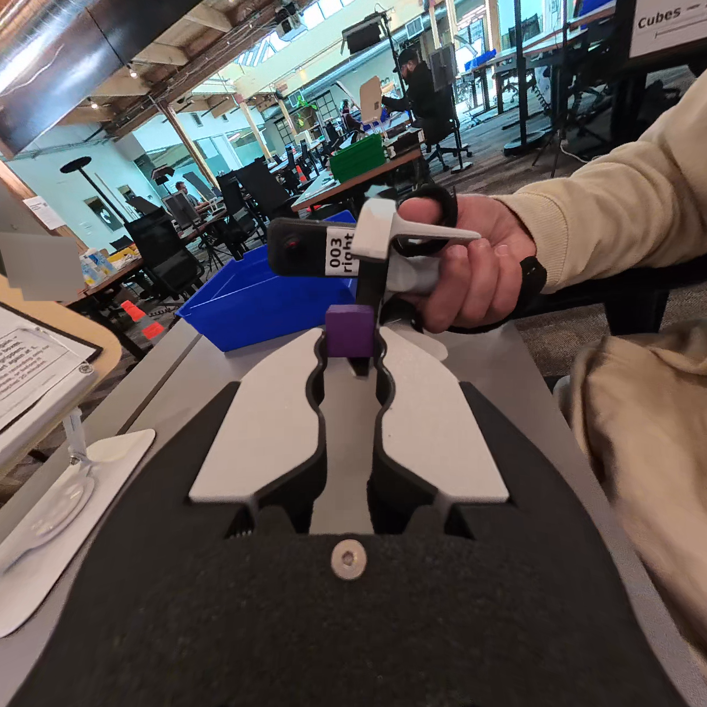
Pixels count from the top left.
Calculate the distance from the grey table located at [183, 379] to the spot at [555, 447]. 21.8 inches.
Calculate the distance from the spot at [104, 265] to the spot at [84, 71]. 118.7 inches.
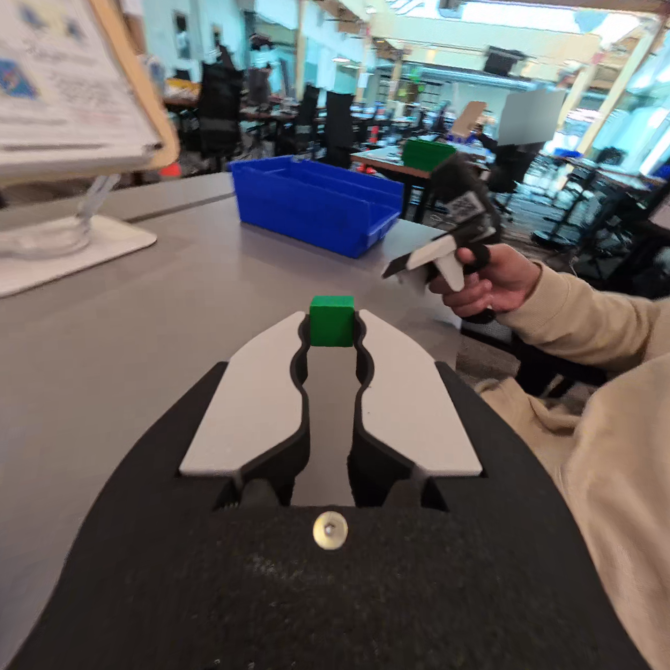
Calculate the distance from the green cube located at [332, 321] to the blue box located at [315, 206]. 16.1 inches.
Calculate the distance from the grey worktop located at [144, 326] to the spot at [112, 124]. 10.4 inches.
